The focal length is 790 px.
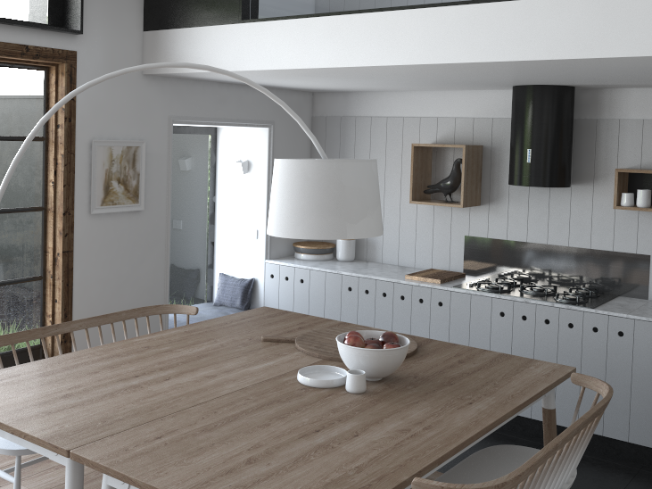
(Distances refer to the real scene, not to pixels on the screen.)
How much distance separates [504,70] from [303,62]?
112cm

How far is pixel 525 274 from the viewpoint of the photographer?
5757mm

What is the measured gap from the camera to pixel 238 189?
21.6 ft

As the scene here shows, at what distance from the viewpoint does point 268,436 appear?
273cm

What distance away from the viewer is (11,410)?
2.90 metres

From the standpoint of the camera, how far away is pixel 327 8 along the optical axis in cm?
437

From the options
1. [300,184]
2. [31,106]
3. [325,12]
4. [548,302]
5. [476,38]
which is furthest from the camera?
[548,302]

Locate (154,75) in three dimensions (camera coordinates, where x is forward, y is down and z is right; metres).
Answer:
(5.27, -1.15, -1.17)

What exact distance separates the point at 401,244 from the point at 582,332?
1778 mm

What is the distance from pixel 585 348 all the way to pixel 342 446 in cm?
279

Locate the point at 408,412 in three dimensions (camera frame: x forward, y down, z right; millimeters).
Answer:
(3001, 622, 311)

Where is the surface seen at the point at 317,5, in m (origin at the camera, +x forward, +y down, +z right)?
(4.41, -1.36, -0.05)

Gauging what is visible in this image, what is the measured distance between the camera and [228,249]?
22.0 ft

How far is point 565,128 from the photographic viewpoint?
17.0ft

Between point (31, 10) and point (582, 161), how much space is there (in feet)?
12.2

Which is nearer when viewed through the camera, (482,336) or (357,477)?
(357,477)

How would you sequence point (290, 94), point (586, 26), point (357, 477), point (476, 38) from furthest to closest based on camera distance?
point (290, 94), point (476, 38), point (586, 26), point (357, 477)

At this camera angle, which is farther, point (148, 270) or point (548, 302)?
point (148, 270)

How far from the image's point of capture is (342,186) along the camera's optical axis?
9.33 feet

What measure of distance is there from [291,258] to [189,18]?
2.37m

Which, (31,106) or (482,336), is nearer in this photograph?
(31,106)

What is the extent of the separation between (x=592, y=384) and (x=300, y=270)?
3259mm

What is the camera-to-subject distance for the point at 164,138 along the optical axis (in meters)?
5.44
